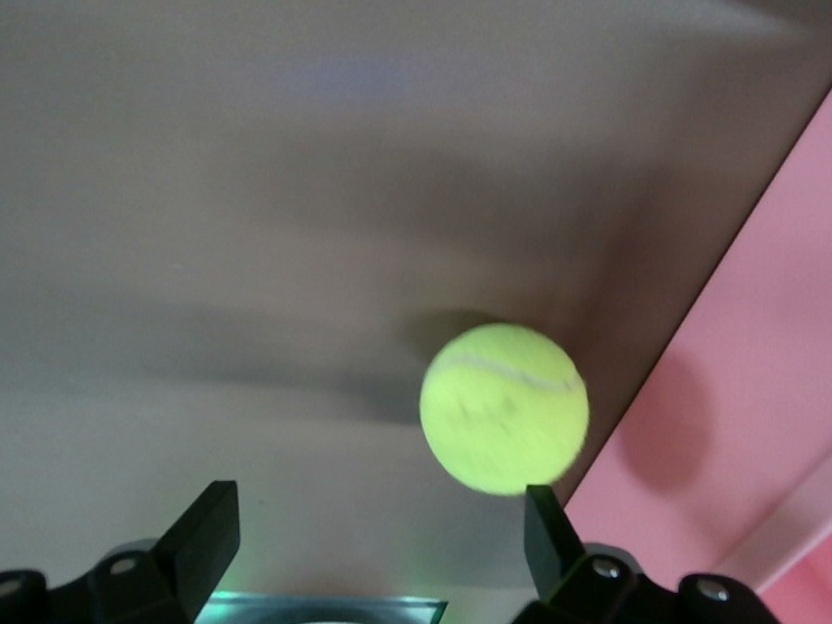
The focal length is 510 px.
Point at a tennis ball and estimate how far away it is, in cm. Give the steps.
Location: (503, 406)
Edges: (425, 436), (582, 381)
Size in pixels = sqrt((582 - 425)^2 + (436 - 381)^2) = 166 px
True size ≈ 6.5 cm
Distance from the camera = focal length * true size / size in pixels = 510 * 6.5 / 166 = 20.0 cm
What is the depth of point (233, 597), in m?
0.317
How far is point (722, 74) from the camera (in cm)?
16.6
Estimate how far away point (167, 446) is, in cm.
23.4
